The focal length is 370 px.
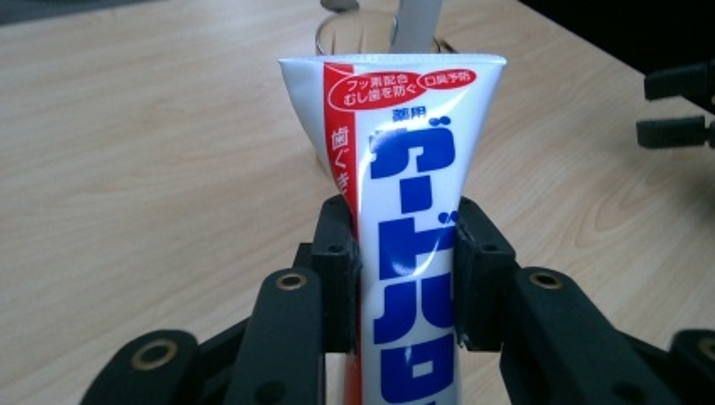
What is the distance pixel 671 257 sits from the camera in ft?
0.924

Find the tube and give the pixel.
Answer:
(405, 210)

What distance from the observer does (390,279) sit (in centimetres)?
8.6

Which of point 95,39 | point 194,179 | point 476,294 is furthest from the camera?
point 95,39

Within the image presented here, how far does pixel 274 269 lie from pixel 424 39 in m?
0.168

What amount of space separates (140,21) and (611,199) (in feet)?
1.593

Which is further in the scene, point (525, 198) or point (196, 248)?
point (525, 198)

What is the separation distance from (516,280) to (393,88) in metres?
0.048

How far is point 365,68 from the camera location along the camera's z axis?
83 mm

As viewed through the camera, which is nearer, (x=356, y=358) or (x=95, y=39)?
(x=356, y=358)

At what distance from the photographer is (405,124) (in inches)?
3.30

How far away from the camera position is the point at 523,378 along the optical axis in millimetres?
68

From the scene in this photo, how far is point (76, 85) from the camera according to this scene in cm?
31.1

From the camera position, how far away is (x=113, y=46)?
34.9 cm

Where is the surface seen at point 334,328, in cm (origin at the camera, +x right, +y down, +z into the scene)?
(-0.5, 2.7, 7.9)

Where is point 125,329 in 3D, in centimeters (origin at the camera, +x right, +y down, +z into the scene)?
(-12.9, 7.1, 20.2)

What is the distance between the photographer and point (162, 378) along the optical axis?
0.052 m

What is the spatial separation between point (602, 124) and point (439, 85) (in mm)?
377
